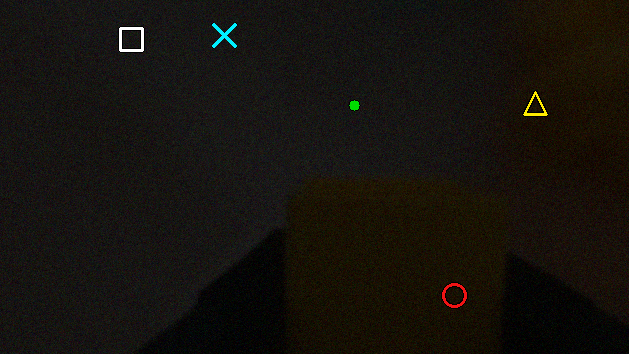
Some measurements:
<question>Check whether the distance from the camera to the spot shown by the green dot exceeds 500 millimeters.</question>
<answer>No</answer>
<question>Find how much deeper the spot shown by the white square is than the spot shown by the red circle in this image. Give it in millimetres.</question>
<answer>The distance from the camera to the spot shown by the white square exceeds that to the spot shown by the red circle by 203 millimeters.</answer>
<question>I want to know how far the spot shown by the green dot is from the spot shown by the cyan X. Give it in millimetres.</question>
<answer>Measured in 3D, the distance from the spot shown by the green dot to the spot shown by the cyan X is 77 millimeters.</answer>
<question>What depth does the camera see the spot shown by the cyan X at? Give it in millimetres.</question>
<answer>The photo places the spot shown by the cyan X at a depth of 279 millimeters.</answer>
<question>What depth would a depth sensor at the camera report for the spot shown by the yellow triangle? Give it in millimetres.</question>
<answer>Relative to the camera, the spot shown by the yellow triangle sits at a depth of 229 millimeters.</answer>
